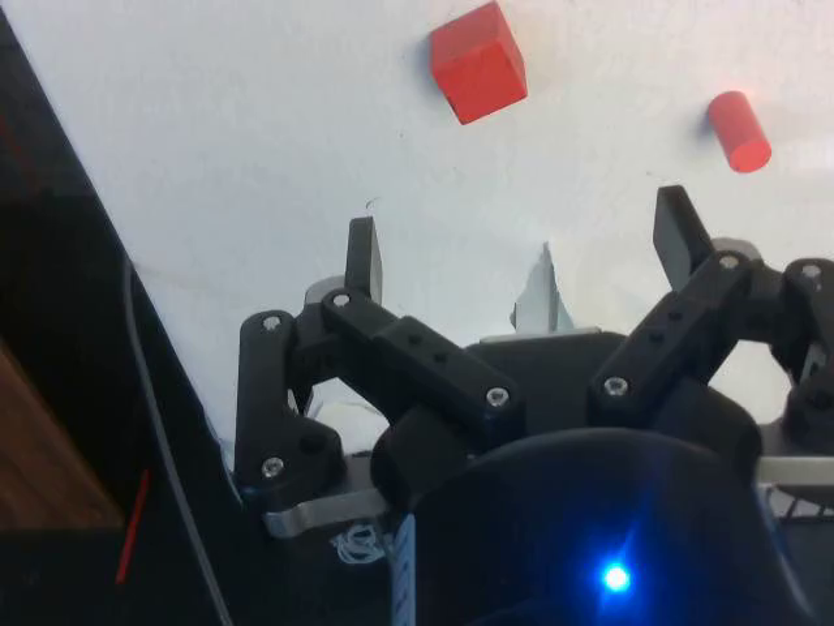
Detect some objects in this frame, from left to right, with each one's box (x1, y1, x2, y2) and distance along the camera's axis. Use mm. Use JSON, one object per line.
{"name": "red cube", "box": [430, 3, 526, 124], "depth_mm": 508}
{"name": "red cylinder", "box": [708, 91, 771, 173], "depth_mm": 545}

